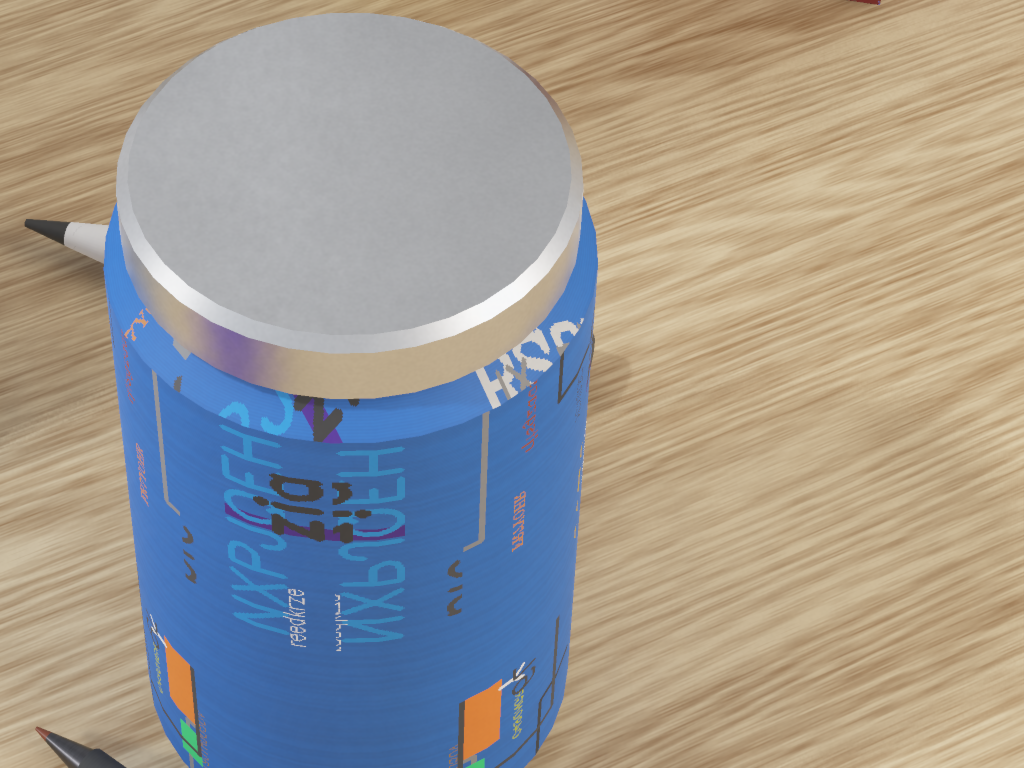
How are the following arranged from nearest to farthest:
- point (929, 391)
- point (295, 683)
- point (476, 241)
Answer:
point (476, 241) → point (295, 683) → point (929, 391)

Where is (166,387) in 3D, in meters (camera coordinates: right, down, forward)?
(-0.055, 0.001, 0.489)

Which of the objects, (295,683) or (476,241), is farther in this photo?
(295,683)

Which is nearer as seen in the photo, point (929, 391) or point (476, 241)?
point (476, 241)

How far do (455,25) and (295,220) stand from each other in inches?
9.59

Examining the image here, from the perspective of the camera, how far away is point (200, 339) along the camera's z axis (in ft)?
1.570

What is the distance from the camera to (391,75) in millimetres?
505

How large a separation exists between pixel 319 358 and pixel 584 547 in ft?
0.538

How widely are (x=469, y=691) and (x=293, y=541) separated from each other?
0.193 feet

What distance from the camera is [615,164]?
2.272 feet

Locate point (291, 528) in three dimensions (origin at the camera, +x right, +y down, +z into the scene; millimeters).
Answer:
(-36, 23, 500)

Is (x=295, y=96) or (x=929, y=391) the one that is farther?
(x=929, y=391)

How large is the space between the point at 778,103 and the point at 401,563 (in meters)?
0.234

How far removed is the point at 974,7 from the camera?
728mm

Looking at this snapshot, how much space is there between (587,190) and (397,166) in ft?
0.651

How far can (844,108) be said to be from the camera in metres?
0.706

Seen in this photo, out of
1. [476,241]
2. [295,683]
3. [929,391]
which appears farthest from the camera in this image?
[929,391]

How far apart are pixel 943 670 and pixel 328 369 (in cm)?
18.6

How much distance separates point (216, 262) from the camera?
478 millimetres

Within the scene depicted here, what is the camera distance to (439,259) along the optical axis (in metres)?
0.479

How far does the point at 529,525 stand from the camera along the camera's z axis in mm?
521

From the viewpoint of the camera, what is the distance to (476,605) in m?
0.526

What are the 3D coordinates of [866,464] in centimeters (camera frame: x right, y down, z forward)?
(7.4, 1.7, 64.0)
